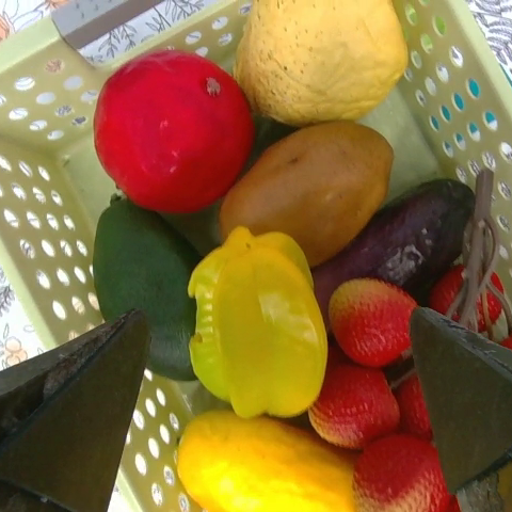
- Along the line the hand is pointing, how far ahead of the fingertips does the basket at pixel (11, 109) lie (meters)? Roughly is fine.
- 0.10 meters
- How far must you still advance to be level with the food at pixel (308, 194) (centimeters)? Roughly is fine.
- 7 centimeters
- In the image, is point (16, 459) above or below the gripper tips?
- Below
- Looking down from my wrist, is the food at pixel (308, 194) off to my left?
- No
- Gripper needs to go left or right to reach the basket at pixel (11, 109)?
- Left
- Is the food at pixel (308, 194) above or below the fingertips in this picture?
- Above
